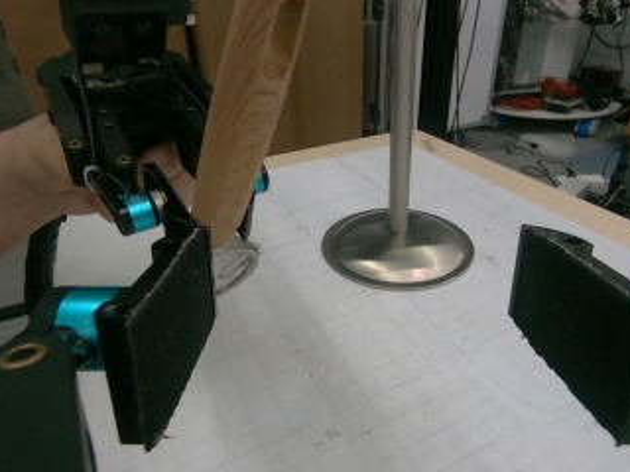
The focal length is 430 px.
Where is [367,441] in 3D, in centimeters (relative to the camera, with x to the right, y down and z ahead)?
(3.1, 12.0, 24.9)

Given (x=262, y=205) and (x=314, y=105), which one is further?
(x=314, y=105)

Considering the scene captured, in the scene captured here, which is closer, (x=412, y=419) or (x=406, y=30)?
(x=412, y=419)

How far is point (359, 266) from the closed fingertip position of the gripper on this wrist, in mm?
285

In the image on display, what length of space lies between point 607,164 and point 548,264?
2.60 metres

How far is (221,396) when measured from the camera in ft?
0.93

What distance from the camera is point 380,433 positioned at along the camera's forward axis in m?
0.25

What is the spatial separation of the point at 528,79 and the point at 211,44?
2165mm

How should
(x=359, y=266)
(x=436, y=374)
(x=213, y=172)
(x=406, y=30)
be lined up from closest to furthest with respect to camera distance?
(x=213, y=172)
(x=436, y=374)
(x=406, y=30)
(x=359, y=266)

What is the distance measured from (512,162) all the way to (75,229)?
7.443 feet

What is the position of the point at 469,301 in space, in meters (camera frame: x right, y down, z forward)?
(0.127, 0.054, 0.350)

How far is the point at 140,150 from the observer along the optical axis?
0.24 metres

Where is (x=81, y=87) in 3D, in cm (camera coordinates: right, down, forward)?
(-11.4, -7.3, 20.9)

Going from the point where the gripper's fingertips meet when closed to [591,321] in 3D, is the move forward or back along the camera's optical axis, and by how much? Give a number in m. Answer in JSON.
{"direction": "back", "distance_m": 0.036}

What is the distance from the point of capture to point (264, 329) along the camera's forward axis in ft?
1.10

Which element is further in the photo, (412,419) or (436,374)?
(436,374)

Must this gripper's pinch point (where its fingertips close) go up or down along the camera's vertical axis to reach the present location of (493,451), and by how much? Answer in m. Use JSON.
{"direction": "down", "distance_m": 0.115}

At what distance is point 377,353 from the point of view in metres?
0.31

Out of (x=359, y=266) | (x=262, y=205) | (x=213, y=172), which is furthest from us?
(x=262, y=205)

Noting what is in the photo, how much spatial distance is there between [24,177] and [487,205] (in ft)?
1.46

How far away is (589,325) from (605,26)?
3722 mm

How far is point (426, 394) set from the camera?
27.5cm

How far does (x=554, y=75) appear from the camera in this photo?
2790 millimetres

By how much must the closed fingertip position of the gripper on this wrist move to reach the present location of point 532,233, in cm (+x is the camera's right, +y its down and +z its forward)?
(3.9, -0.7, -1.7)

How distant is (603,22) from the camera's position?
252.3cm

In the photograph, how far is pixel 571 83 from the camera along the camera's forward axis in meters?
2.60
